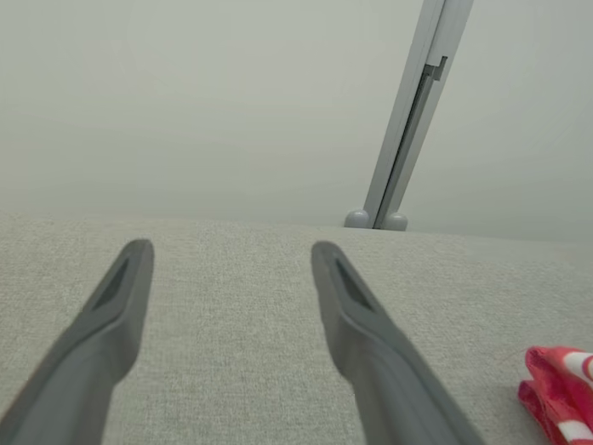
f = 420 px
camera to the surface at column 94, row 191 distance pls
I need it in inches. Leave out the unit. 25.7
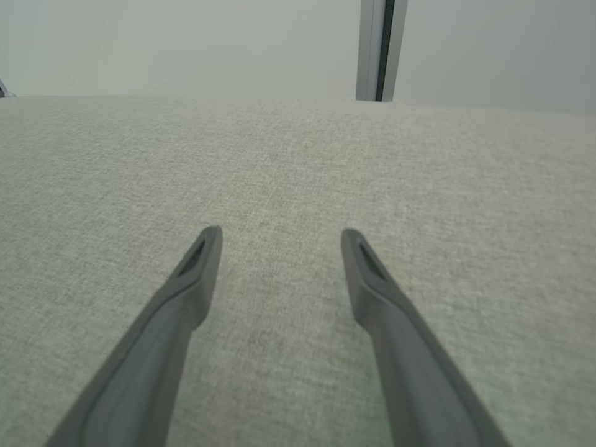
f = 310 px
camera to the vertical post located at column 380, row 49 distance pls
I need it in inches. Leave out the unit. 19.2
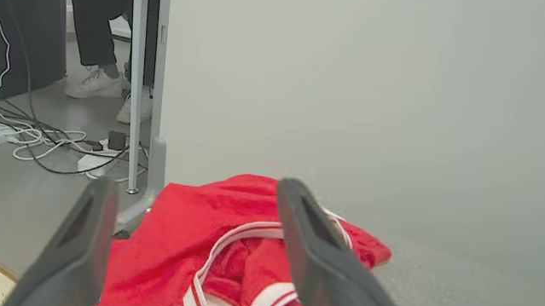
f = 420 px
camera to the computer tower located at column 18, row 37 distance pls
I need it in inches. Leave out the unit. 68.2
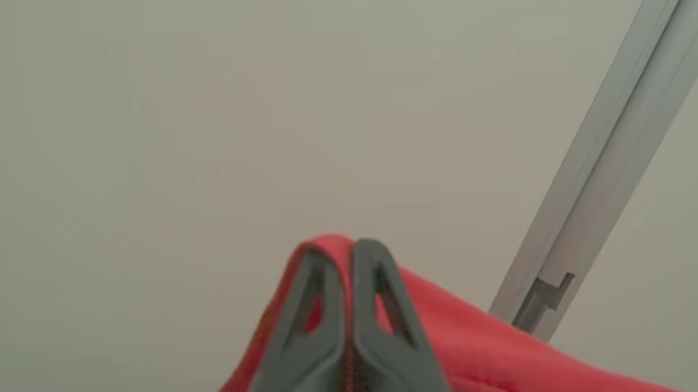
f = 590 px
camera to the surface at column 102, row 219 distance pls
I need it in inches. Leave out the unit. 15.5
